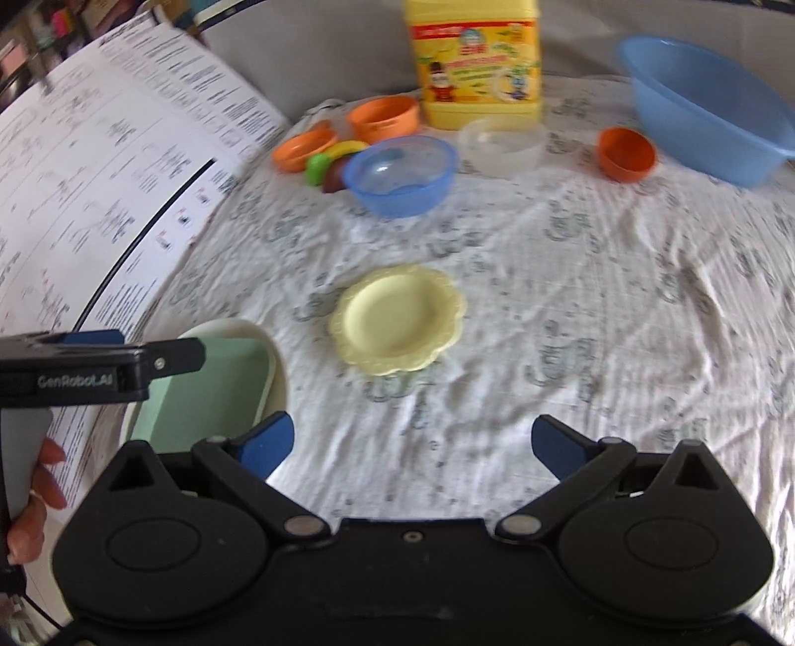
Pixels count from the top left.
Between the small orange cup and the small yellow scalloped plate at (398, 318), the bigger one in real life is the small yellow scalloped plate.
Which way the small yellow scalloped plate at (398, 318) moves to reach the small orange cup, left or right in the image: right.
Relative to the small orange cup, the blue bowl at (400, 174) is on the left in the image.
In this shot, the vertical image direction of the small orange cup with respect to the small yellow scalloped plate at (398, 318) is up.
